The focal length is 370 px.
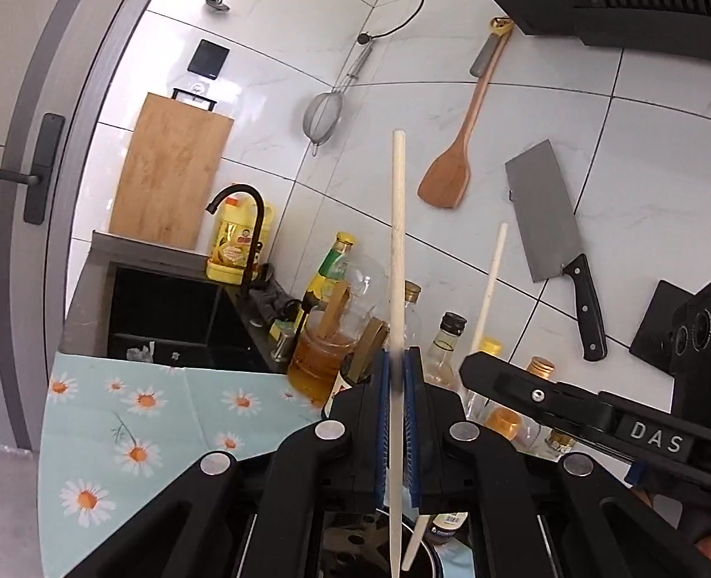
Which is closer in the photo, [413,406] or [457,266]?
[413,406]

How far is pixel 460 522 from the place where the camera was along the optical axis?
366 mm

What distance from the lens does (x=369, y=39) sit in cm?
83.3

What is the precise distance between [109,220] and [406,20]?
0.910 metres

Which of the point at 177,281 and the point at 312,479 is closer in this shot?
the point at 312,479

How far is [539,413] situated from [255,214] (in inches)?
36.17

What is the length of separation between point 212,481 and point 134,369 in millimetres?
535

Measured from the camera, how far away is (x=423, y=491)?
0.066 metres

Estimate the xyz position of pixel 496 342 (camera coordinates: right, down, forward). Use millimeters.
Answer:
(170, 67, 422)

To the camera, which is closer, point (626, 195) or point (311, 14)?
point (626, 195)

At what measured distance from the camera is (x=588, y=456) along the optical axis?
6.3cm

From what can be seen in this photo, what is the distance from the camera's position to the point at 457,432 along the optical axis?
7.9 centimetres

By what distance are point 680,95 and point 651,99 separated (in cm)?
4.4

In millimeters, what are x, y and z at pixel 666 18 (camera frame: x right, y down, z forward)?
(364, -326, 227)

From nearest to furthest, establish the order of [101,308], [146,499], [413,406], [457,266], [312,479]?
1. [312,479]
2. [413,406]
3. [146,499]
4. [457,266]
5. [101,308]

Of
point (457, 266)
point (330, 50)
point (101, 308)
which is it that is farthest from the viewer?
point (330, 50)

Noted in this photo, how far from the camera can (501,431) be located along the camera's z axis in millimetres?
337

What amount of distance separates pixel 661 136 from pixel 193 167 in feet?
3.187

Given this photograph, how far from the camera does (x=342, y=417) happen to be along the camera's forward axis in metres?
0.090

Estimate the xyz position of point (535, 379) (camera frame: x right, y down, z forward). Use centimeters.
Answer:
(7.8, 4.1, 14.4)

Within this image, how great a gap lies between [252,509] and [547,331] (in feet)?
1.423

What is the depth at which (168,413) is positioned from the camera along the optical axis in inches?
17.41

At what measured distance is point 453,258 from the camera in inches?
21.75
